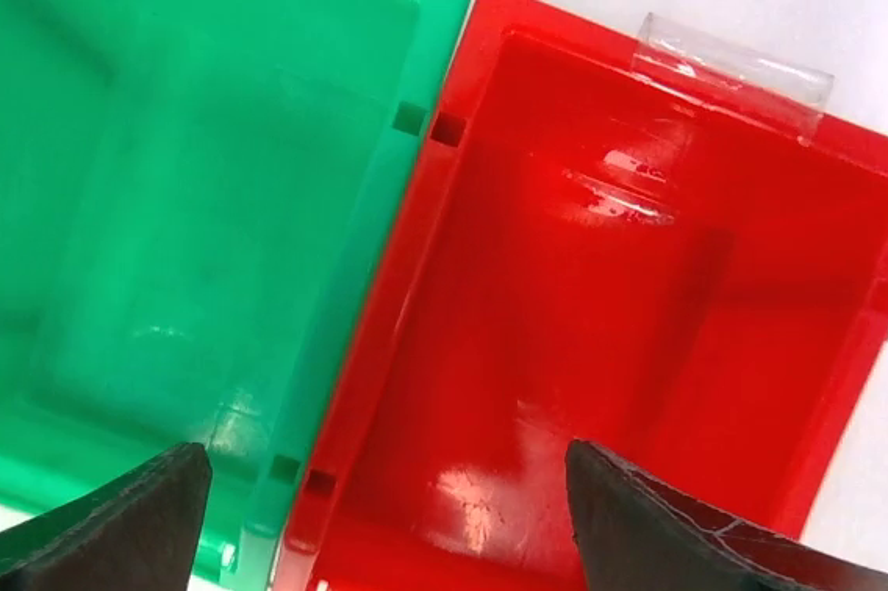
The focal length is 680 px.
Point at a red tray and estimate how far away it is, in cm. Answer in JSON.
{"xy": [643, 282], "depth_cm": 23.5}
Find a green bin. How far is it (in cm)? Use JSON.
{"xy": [150, 149], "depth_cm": 23.6}
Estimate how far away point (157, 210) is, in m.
0.24
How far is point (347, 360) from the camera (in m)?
0.16
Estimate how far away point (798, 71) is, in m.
0.23
